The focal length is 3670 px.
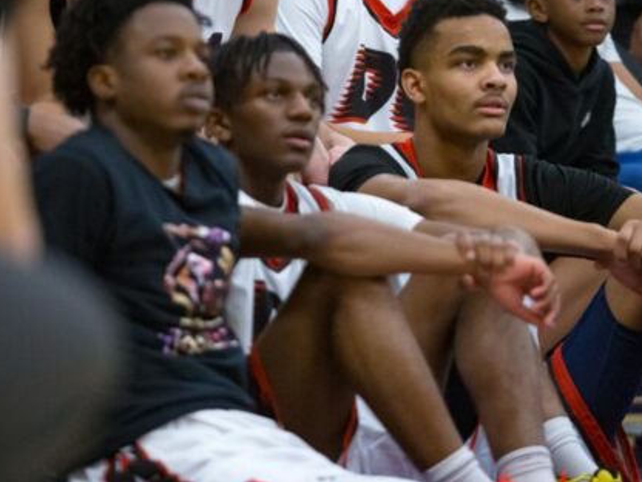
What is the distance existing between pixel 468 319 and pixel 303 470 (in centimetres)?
135

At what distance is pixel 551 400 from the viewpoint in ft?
27.6

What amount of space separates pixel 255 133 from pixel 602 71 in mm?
2546

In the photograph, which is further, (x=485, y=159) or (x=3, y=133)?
(x=485, y=159)

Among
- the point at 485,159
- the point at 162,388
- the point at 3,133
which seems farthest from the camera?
the point at 485,159

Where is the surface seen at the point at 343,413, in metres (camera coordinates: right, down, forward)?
(0.05, 0.35, 7.44)

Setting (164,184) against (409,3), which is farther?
(409,3)

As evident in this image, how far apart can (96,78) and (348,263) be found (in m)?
0.62

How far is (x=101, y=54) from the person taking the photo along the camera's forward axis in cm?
679

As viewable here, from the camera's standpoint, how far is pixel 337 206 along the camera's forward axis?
25.1 feet

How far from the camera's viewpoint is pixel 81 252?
20.8ft

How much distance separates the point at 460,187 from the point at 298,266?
517 mm

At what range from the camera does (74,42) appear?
270 inches

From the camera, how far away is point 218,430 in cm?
641

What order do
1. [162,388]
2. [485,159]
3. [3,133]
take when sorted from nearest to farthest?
[3,133] → [162,388] → [485,159]

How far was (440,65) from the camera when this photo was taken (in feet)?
28.4

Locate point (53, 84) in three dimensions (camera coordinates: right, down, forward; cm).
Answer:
(-51, -30, 700)

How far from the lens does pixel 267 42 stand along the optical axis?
25.0ft

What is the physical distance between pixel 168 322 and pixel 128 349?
11 cm

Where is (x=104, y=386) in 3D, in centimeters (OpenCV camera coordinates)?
(-17, 12, 292)

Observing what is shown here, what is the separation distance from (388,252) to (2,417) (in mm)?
4230

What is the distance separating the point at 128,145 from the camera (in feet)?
21.7

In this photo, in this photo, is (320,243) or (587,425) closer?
(320,243)
